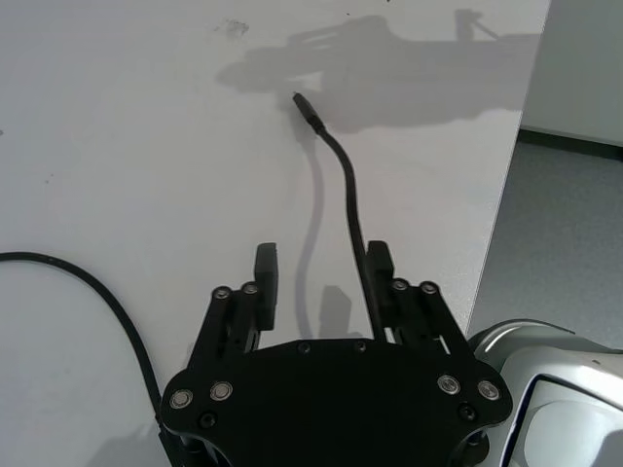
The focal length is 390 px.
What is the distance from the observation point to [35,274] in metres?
0.221

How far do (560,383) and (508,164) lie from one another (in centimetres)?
52.1

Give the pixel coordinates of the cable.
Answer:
(349, 179)

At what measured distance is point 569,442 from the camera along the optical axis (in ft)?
1.716

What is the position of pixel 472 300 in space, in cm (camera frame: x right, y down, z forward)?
(7.9, 3.0, 18.7)

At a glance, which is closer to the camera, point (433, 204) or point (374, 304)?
point (374, 304)

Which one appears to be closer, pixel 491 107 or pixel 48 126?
pixel 491 107

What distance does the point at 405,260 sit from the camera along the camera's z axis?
0.651ft

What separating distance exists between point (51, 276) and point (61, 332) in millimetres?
35

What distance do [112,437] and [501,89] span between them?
28.5 cm

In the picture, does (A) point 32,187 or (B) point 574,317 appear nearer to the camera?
(A) point 32,187

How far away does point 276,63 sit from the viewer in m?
0.259

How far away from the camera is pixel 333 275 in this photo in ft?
0.655

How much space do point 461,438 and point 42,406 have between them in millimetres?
203

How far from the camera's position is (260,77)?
256 mm

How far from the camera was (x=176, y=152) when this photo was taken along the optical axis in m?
0.241

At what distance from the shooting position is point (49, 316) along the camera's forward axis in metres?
0.210

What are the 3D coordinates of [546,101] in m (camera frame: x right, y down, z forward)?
(0.634, -0.369, 1.027)
